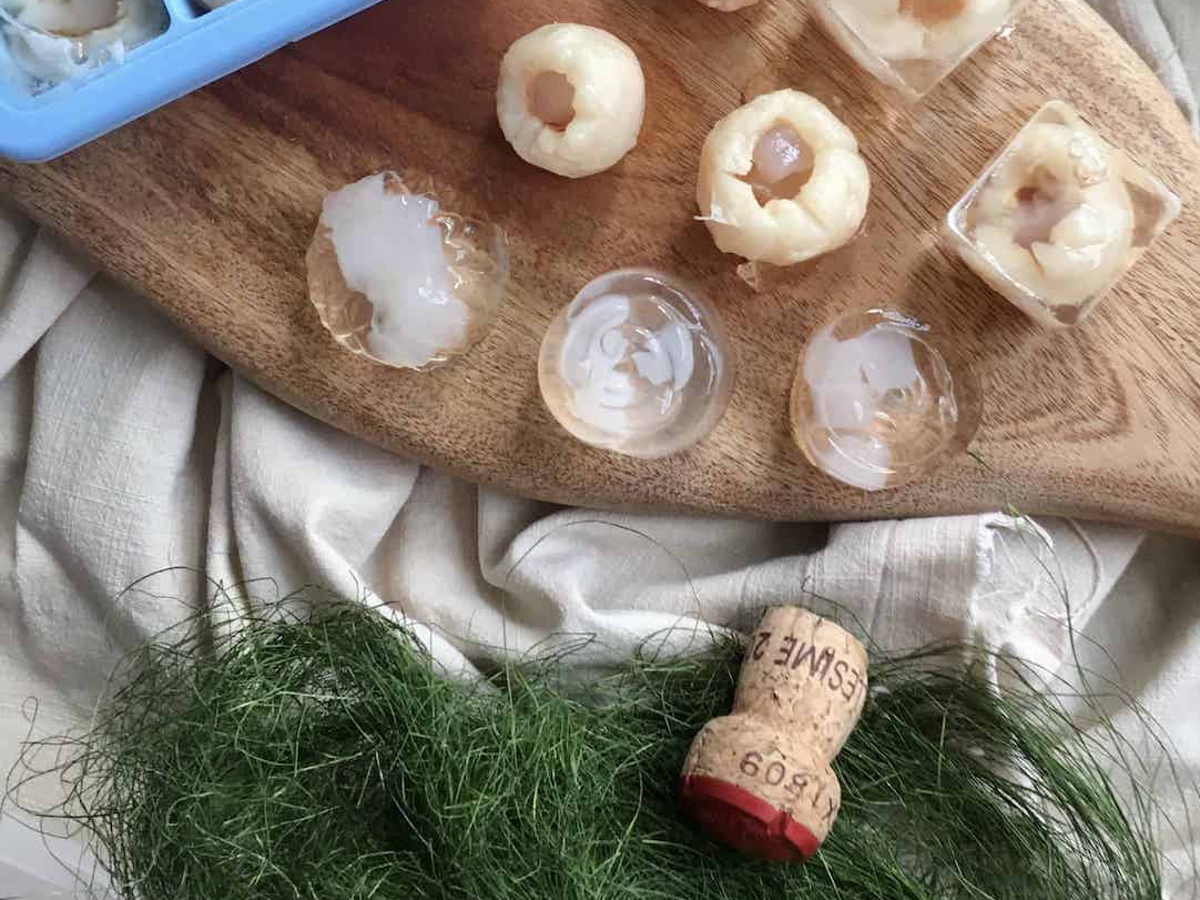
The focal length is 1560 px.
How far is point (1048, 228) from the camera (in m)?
0.297
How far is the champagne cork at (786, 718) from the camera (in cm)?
29.2
